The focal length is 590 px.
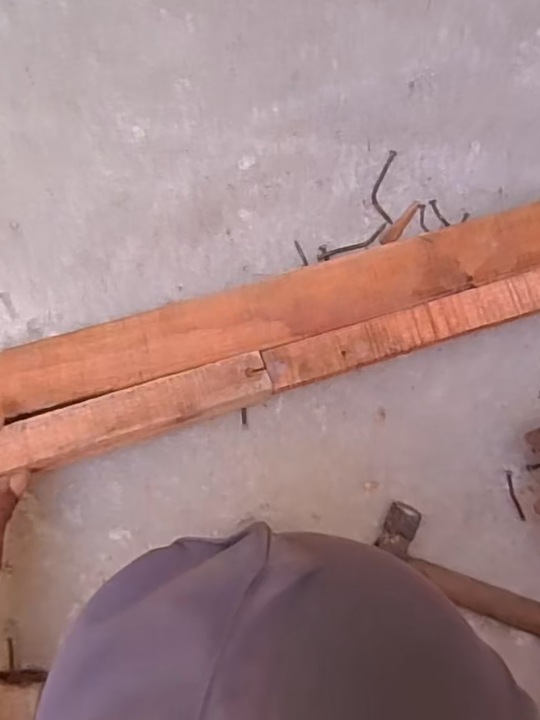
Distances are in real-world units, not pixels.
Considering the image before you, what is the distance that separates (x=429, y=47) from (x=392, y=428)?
35.5cm

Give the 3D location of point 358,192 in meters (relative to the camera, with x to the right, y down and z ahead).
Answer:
(0.081, -0.152, 0.526)

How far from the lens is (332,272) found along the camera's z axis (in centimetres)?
47.7

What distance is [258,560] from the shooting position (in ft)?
0.572

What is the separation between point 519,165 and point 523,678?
46.8 cm

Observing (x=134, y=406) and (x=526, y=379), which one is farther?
(x=526, y=379)

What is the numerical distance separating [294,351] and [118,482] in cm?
19.6

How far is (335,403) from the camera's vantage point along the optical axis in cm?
52.5

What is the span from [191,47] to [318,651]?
51.4 centimetres

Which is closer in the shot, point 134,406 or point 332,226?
point 134,406

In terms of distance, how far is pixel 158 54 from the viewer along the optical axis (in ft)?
1.703

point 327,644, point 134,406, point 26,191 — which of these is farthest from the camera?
point 26,191

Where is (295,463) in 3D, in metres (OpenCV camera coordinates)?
(0.023, 0.092, 0.528)

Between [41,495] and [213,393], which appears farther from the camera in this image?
[41,495]

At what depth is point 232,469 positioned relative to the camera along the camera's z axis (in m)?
0.528

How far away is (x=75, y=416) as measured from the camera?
1.454 ft

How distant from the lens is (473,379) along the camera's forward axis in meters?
0.526

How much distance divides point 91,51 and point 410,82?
28.9 centimetres

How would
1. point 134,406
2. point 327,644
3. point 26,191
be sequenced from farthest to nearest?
point 26,191 > point 134,406 > point 327,644

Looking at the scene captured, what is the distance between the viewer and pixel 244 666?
0.517 ft

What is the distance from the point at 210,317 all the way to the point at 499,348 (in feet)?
0.864

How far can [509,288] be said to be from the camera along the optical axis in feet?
1.564

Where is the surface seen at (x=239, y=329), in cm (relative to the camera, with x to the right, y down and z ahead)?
(-2.4, -2.5, 47.5)
